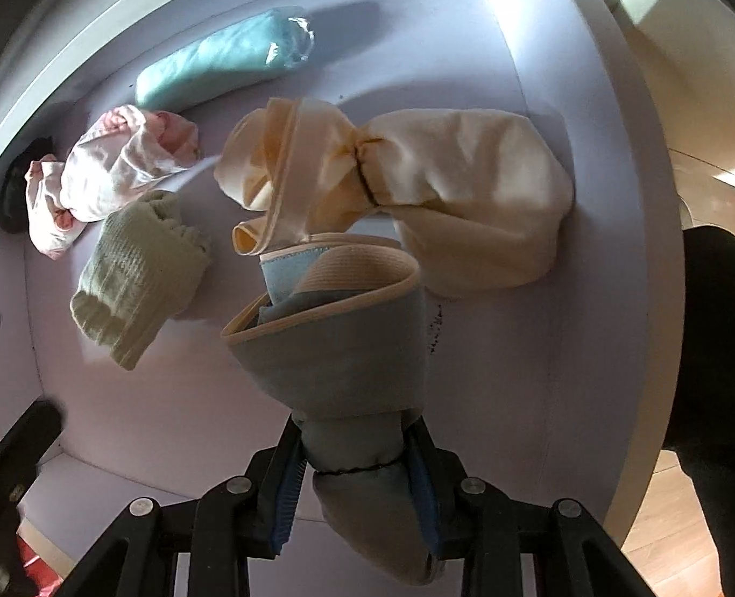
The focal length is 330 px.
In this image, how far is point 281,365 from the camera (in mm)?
82

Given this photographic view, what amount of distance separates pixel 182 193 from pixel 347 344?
0.214m

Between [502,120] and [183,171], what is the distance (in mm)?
224

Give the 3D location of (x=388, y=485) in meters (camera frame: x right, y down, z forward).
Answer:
(0.007, 0.056, 0.088)

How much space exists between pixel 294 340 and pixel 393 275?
33 millimetres

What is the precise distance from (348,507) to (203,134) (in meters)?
0.259

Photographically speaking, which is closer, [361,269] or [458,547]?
[458,547]

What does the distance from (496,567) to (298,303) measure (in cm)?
8.1

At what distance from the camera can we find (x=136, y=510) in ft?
0.183

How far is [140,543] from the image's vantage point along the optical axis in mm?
46

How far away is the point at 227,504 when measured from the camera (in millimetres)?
62

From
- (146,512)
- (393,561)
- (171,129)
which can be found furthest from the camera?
(171,129)

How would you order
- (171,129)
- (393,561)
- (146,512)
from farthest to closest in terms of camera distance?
(171,129) > (393,561) > (146,512)

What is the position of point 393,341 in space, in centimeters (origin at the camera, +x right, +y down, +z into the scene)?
(0.7, 1.1, 8.4)

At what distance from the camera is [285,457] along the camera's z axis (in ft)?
0.278

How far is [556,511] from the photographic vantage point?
5.9 cm

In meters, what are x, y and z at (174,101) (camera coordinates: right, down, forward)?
(-0.142, -0.155, 0.185)

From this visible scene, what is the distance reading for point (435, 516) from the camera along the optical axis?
6.5 cm

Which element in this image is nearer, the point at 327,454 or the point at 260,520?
the point at 260,520

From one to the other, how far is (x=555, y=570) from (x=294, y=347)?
85mm

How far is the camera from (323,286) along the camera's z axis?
0.090 m

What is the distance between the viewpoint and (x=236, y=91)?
0.205 metres
